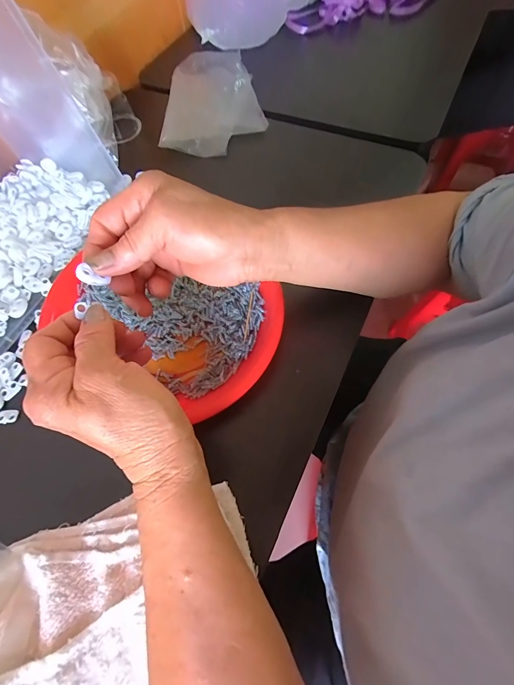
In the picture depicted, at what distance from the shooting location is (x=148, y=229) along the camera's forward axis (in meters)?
0.21

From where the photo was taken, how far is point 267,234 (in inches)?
8.89

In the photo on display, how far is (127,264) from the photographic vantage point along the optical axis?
0.22 metres

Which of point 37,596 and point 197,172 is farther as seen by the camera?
point 197,172

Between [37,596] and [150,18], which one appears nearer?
[37,596]

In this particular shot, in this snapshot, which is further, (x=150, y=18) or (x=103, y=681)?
(x=150, y=18)

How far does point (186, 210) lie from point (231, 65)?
0.47 meters

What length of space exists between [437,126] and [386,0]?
286 millimetres

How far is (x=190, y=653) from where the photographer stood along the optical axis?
0.16 metres

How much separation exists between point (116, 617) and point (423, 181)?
1607 mm

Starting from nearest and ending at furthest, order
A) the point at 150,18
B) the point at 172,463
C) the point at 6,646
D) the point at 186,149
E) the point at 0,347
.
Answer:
the point at 172,463
the point at 6,646
the point at 0,347
the point at 186,149
the point at 150,18

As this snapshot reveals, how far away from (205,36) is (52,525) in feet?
2.19

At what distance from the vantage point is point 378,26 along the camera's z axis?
59.8cm

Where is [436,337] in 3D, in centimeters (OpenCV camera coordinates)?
(14.8, -0.4, 26.5)

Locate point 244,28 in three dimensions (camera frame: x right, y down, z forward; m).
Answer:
(-0.022, -0.542, 0.556)

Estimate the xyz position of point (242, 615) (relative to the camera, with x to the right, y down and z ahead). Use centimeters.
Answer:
(-0.8, 15.2, 18.0)

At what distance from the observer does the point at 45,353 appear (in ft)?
0.64

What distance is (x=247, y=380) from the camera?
287mm

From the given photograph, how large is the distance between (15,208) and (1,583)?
0.38 meters

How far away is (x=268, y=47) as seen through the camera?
0.59 metres

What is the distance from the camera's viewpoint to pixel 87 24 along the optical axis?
1.575 feet

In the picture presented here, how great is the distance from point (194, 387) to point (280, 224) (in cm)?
16.0

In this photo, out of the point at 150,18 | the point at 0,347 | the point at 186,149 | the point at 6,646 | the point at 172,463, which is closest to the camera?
the point at 172,463
